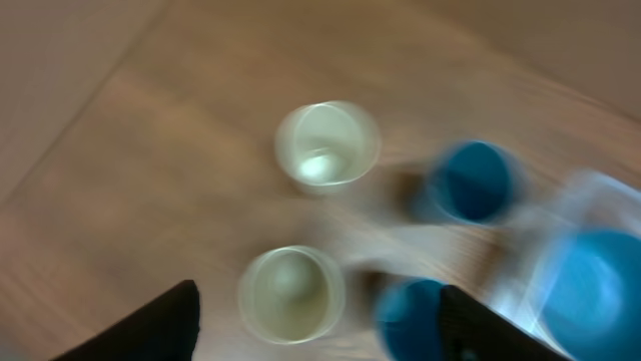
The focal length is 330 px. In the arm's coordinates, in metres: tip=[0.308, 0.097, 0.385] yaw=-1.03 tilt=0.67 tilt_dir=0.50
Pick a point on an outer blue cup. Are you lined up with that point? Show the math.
Outer blue cup: pixel (471, 190)
Where the gripper would land if it went straight down: (311, 260)
Offset right in the picture: about 0.203 m
Offset up in the picture: about 0.092 m
Picture right, in the arm's axes = (cos(yaw), sin(yaw)) = (cos(-1.03), sin(-1.03)) = (0.515, -0.857)
Picture up, in the arm's axes = (-sin(yaw), cos(yaw)) = (0.857, 0.515)
Move = offset right * picture right + offset up * picture up = 0.203 * (0.515, -0.857) + 0.092 * (0.857, 0.515) = (0.183, -0.127) m
Goal = tip + move = (0.308, 0.097) + (0.183, -0.127) = (0.491, -0.030) m
Length of the move = sqrt(0.183^2 + (-0.127)^2) = 0.223 m
Lined up (within 0.02 m)? 0.223 >= 0.02, so no
